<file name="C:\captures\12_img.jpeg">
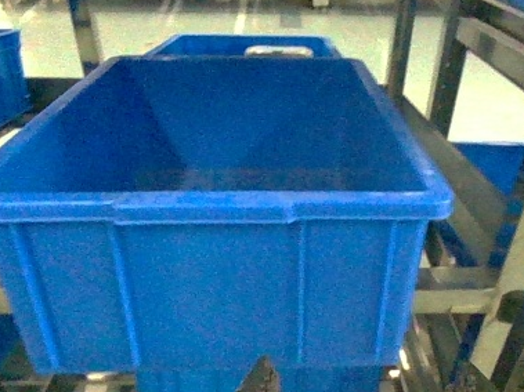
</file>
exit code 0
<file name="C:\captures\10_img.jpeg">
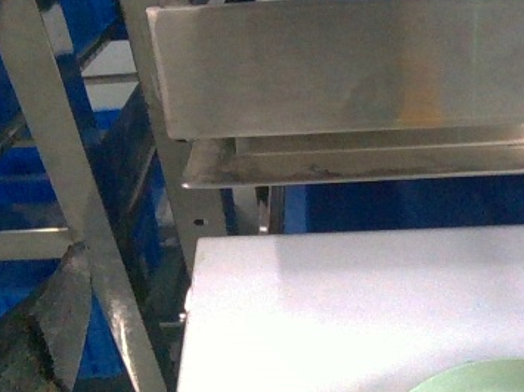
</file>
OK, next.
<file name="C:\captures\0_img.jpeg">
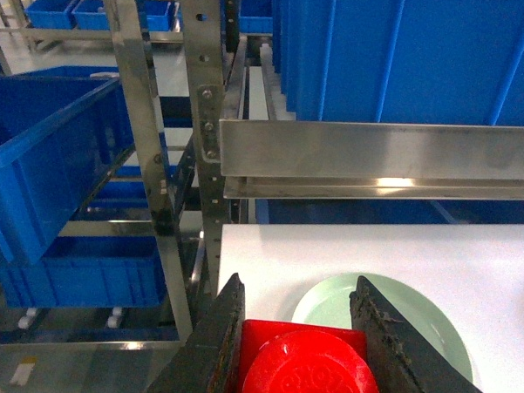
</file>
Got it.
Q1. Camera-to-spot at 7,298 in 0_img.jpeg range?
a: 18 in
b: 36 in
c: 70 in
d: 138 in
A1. b

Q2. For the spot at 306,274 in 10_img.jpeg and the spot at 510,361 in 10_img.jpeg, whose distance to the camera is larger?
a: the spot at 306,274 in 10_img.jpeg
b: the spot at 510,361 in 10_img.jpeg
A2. a

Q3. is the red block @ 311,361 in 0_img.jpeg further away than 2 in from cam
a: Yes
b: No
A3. a

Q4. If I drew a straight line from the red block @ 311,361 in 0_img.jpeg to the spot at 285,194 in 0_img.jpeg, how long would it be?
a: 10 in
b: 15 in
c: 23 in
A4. b

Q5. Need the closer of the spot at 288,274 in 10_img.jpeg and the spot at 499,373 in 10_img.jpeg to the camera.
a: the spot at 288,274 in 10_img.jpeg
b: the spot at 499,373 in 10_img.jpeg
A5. b

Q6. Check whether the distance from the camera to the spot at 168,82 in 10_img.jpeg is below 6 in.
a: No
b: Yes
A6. a

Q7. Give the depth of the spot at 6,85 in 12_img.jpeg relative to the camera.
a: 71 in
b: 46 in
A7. b

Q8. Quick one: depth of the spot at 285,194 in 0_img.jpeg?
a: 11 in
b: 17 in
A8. b

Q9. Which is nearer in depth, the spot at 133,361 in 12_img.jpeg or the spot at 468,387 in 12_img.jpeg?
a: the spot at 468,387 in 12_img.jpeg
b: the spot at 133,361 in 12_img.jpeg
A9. a

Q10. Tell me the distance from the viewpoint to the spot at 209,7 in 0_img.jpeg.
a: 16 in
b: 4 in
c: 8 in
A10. a

